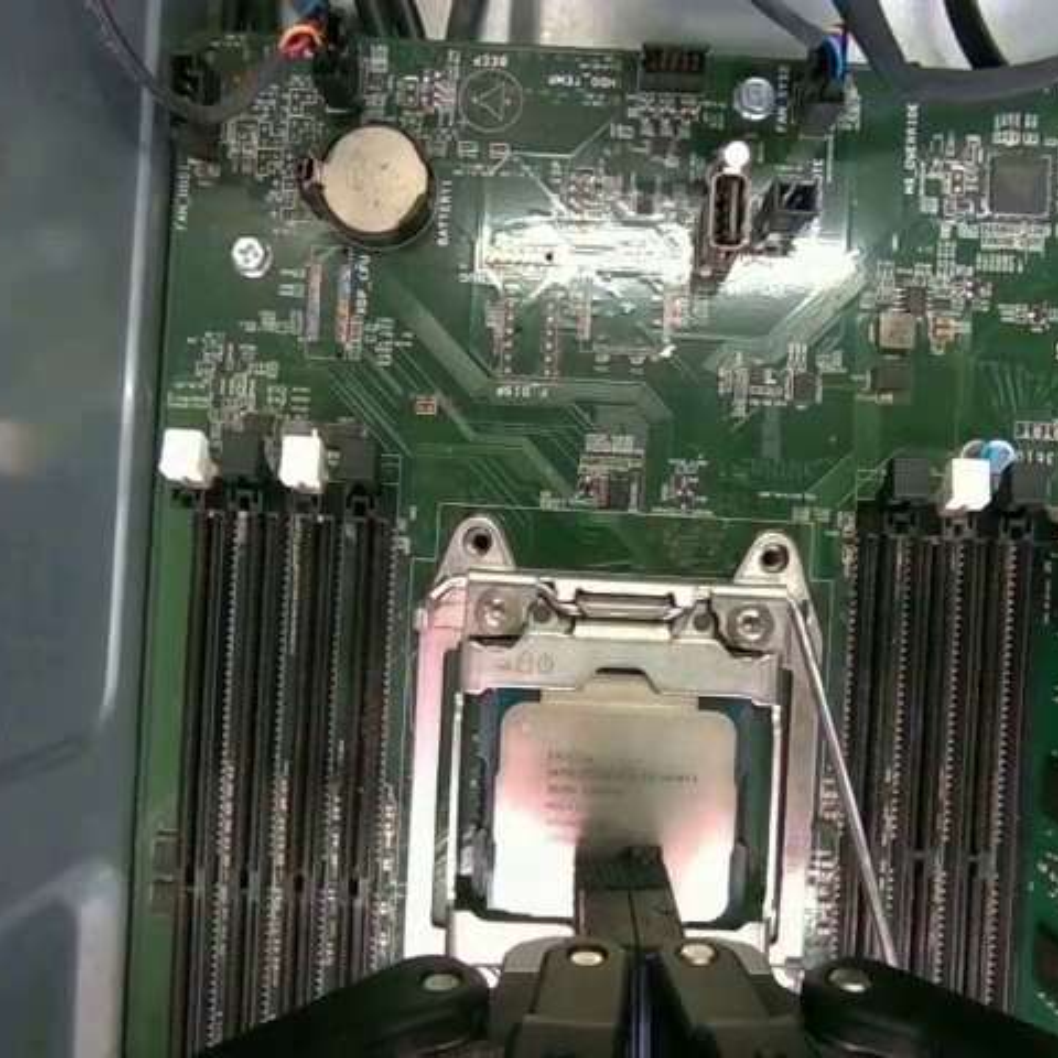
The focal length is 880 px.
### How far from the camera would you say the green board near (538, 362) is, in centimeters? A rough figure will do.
About 17 centimeters.

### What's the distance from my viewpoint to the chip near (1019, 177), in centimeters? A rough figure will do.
About 17 centimeters.

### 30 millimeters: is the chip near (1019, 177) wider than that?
No.

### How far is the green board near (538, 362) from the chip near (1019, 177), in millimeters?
It's about 99 millimeters.

